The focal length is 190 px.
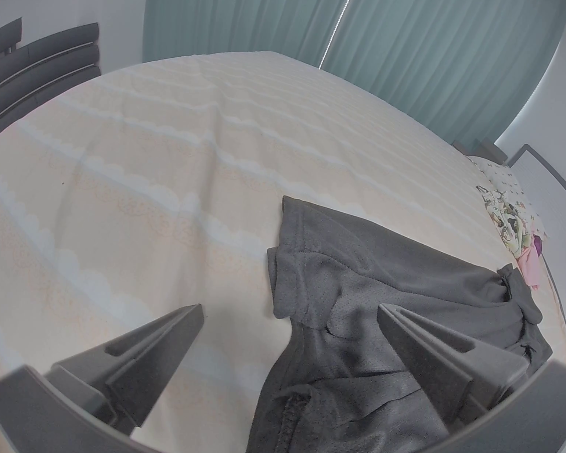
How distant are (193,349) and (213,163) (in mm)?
145

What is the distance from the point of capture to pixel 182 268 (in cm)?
10.5

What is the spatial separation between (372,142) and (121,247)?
1.324ft

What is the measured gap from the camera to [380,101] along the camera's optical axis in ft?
2.608

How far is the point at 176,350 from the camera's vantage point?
6.8 cm

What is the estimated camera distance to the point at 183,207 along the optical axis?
12.8 cm

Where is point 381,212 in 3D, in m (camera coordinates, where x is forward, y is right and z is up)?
(0.202, 0.112, 0.016)

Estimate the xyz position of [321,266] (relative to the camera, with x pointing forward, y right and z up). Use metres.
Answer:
(0.123, 0.026, -0.026)

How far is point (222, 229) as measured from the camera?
131 mm

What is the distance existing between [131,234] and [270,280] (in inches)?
3.76

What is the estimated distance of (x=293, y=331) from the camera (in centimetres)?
10.4

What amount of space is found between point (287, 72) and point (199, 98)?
0.457m

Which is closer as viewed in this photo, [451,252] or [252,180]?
[252,180]

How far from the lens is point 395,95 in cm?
112.7

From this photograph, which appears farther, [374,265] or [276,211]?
[276,211]

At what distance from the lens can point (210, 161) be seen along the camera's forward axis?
0.531 feet

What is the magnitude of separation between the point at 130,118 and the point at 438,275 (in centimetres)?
38.5

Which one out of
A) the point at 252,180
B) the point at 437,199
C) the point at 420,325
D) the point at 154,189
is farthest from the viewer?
the point at 437,199

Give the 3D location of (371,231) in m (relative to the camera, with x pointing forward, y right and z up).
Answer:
(0.161, 0.079, -0.005)

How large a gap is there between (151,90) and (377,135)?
1.491 feet

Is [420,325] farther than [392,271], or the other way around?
[392,271]

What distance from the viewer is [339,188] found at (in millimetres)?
201

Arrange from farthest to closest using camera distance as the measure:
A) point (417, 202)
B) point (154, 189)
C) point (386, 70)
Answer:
point (386, 70) > point (417, 202) > point (154, 189)
